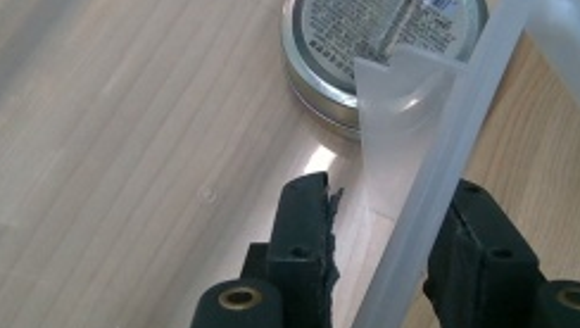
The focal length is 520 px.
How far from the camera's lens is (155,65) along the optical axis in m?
0.204

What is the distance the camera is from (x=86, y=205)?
188 millimetres

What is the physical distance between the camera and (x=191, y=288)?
172mm

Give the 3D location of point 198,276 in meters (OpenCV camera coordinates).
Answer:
(-0.030, 0.038, 0.173)

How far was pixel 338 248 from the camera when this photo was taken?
169 millimetres

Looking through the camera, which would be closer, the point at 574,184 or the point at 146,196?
the point at 574,184

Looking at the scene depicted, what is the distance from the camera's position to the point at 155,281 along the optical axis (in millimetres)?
174

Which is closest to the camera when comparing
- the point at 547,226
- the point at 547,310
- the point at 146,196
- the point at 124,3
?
the point at 547,310

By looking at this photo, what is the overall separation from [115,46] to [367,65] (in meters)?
0.107

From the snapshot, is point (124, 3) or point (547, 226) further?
point (124, 3)

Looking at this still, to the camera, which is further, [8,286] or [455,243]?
[8,286]

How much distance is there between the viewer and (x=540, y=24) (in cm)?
7.8

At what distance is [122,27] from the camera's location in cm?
21.3

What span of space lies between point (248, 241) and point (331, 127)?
5.0 centimetres

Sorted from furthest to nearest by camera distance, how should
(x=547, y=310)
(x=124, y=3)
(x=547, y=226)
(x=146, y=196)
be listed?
(x=124, y=3), (x=146, y=196), (x=547, y=226), (x=547, y=310)

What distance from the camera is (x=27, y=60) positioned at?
0.702 feet

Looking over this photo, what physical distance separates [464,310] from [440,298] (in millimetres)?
11

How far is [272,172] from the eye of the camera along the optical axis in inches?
7.15

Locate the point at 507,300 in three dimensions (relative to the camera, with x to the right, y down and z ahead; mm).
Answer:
(32, 20, 72)

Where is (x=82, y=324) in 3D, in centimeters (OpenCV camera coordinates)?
(-6.8, 5.3, 17.3)

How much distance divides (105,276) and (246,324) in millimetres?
125

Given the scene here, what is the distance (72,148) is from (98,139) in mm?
10

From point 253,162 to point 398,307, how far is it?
0.115 m
